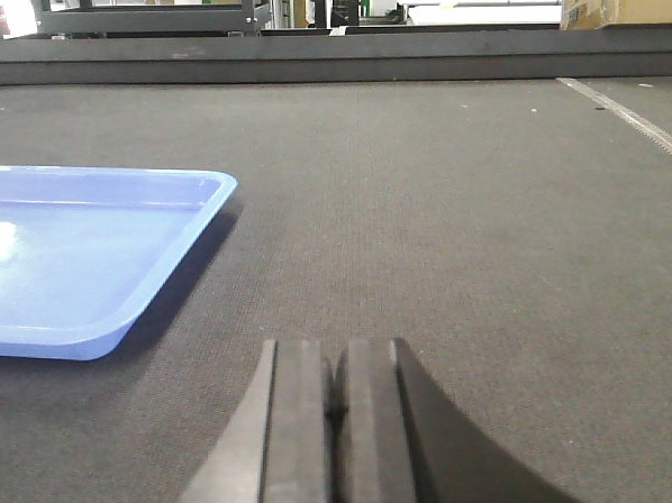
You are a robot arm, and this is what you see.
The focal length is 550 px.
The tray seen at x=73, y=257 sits 42.3 cm from the camera.
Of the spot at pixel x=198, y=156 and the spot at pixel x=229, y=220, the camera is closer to the spot at pixel x=229, y=220.
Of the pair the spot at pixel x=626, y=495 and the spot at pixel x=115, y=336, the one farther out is the spot at pixel x=115, y=336.
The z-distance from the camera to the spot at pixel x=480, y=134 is 69.5 cm.
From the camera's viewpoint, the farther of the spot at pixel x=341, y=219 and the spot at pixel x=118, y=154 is the spot at pixel x=118, y=154.
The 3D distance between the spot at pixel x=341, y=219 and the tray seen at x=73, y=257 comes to 21.5 cm.
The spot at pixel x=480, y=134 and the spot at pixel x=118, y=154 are 44.2 cm apart.
